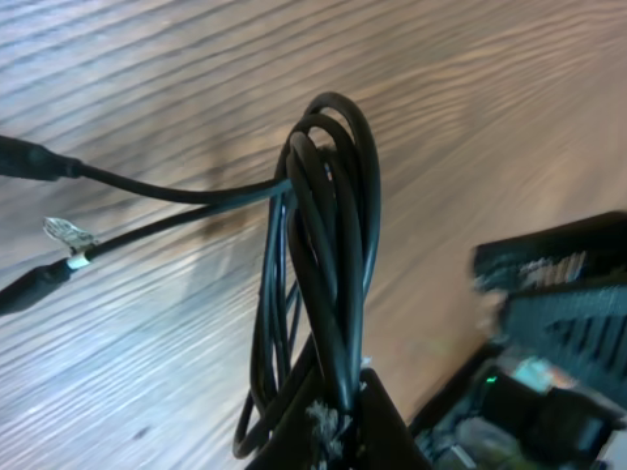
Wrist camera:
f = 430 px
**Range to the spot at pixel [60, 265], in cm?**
Approximately 20.2cm.

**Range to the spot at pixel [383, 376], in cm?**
Approximately 41.0cm.

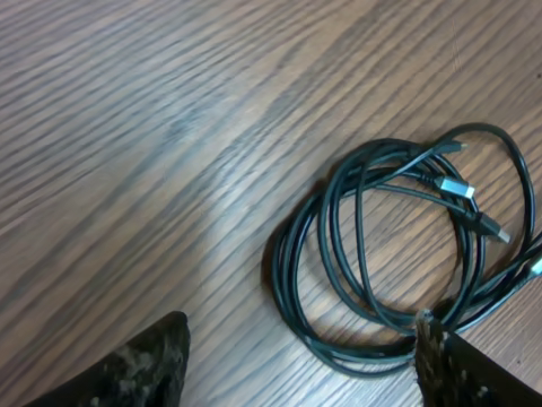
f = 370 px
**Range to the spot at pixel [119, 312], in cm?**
Approximately 18.2cm.

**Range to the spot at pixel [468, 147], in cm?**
Approximately 22.8cm.

